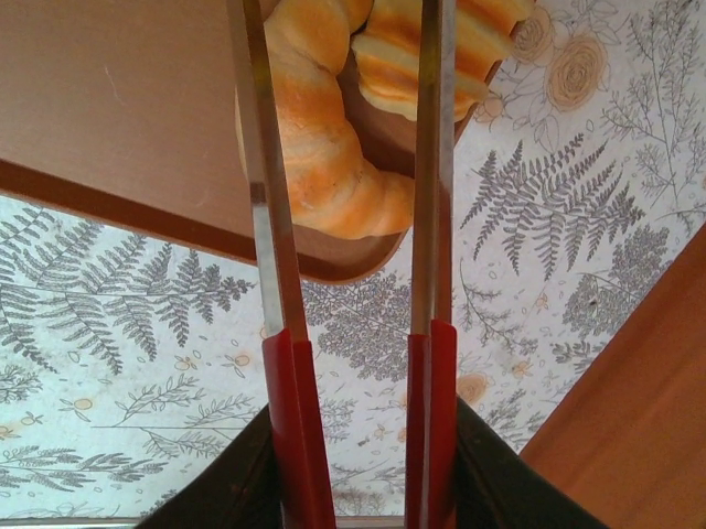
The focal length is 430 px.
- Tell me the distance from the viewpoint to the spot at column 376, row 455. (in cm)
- About 34.7 cm.
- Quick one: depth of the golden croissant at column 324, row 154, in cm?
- About 17.0 cm.
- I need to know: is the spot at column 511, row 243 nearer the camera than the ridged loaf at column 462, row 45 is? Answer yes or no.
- No.
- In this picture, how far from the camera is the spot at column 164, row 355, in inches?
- About 9.4 in.
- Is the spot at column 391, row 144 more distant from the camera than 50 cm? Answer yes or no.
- No.
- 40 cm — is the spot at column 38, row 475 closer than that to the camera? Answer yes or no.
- Yes.
